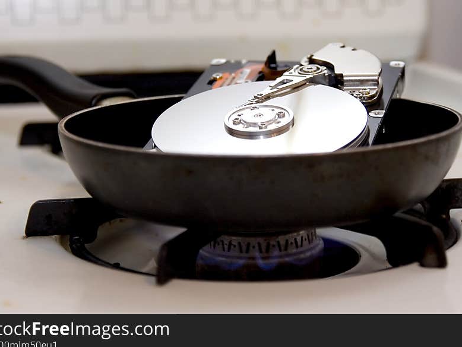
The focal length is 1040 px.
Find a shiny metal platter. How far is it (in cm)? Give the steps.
Location: (247, 129)
Edge pixels: (153, 126), (367, 117)
Span in the image = sqrt((367 - 153)^2 + (126 - 117)^2) = 214 px
Actual span ≈ 9.7 cm
Distance from the camera = focal length * actual span / span in the image = 1040 * 9.7 / 214 = 47.1 cm
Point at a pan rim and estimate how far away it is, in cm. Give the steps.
Location: (251, 157)
Edge pixels: (58, 130), (459, 130)
Span in the image = 459 - 58 = 401 px
Actual span ≈ 16.3 cm
Distance from the camera = focal length * actual span / span in the image = 1040 * 16.3 / 401 = 42.3 cm
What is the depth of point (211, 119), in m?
0.48
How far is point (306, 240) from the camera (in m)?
0.49
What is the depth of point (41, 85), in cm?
63.9
